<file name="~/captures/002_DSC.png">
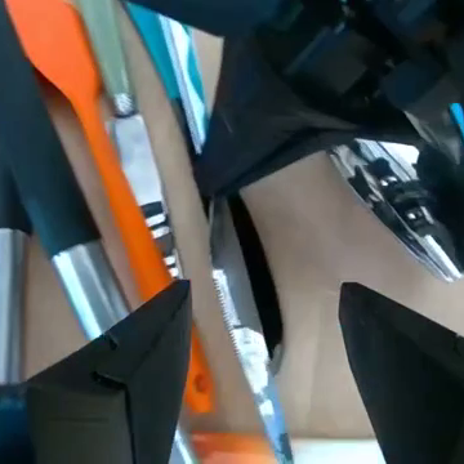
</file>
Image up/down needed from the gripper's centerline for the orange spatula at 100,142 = up
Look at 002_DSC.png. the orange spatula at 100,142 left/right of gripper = left
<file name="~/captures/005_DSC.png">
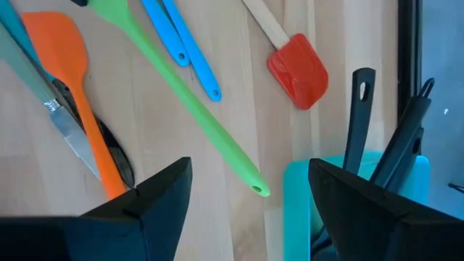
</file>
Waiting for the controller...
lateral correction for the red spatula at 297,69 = 74 mm to the right
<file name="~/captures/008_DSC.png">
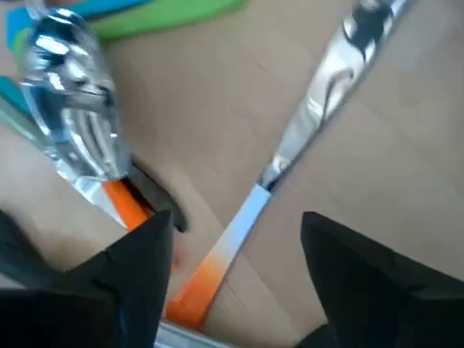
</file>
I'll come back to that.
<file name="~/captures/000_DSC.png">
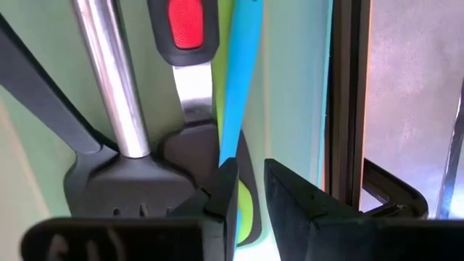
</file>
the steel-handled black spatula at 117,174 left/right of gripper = left
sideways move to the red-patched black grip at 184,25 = 27 mm to the left
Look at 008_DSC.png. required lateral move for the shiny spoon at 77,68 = left
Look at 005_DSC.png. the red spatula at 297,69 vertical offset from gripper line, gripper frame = 22 mm up
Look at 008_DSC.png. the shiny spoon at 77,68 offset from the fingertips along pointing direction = 96 mm
